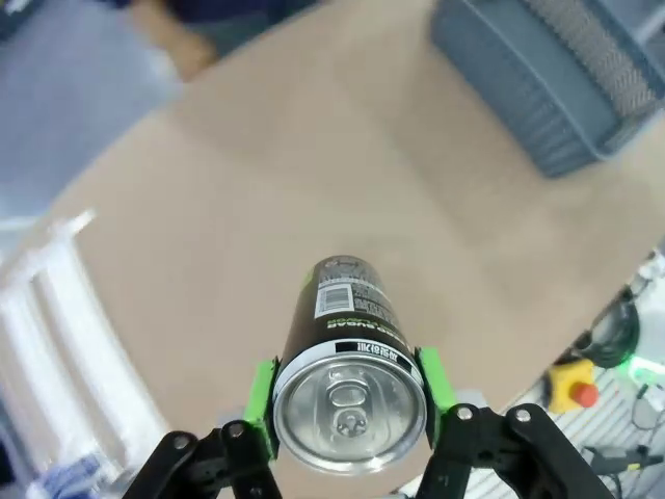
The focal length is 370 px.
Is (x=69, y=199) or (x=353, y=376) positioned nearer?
(x=353, y=376)

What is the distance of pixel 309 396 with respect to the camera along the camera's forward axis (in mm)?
116

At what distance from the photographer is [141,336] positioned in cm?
42.6

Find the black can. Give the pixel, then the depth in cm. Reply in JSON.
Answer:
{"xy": [347, 323], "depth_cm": 13.3}

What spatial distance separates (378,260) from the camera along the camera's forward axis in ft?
1.417

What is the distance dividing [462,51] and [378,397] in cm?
44.9

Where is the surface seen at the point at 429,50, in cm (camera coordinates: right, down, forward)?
(12.4, -30.2, 45.2)

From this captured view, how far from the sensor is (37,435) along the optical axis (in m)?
0.414

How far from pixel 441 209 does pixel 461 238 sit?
4.3 cm

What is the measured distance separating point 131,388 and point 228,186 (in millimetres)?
286

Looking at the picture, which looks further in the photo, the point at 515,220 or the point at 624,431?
the point at 624,431

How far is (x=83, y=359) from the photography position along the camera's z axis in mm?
420

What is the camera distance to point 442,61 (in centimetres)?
45.0

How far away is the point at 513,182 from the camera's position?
1.437ft

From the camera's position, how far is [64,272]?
430mm

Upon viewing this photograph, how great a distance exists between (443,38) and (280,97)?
0.753 ft

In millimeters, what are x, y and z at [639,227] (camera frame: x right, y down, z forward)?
(447, -62, 433)

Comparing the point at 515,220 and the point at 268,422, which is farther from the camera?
the point at 515,220
